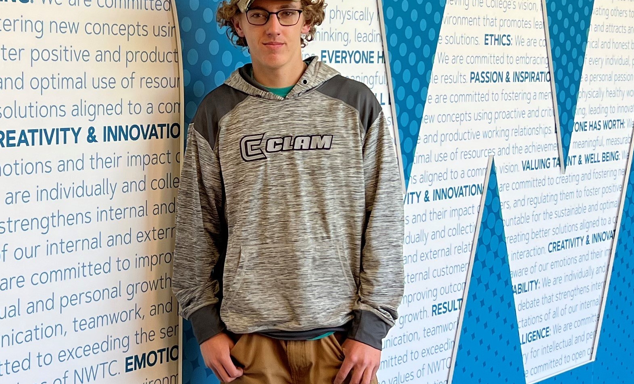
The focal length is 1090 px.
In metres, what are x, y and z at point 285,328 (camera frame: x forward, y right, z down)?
(2.63, -0.08, 0.33)

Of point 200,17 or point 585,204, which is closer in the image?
point 200,17

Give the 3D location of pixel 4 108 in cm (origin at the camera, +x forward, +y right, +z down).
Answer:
(235, -69, -19)

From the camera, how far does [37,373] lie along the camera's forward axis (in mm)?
2491

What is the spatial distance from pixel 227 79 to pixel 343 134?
355 mm

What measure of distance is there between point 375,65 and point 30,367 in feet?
4.80

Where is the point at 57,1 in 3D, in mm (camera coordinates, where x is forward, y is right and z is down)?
(2444, -595, -440)

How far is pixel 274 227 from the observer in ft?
8.59

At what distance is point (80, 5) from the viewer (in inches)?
98.4

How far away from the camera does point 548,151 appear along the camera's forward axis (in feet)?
14.0

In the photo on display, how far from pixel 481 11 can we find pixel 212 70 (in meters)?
1.32

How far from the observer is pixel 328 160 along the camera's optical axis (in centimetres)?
263

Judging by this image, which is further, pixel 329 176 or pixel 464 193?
pixel 464 193

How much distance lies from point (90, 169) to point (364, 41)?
1.10 metres

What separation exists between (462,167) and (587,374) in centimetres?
134

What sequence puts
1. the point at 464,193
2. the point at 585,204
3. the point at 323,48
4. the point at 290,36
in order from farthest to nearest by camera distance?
the point at 585,204 → the point at 464,193 → the point at 323,48 → the point at 290,36

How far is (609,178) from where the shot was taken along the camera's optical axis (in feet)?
15.3

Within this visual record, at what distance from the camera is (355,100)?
2.71 m

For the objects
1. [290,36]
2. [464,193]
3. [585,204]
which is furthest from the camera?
[585,204]

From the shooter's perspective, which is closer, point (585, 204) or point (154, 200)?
point (154, 200)

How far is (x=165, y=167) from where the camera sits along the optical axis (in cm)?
277

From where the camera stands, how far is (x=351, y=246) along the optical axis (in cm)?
269

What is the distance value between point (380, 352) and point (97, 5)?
110 centimetres
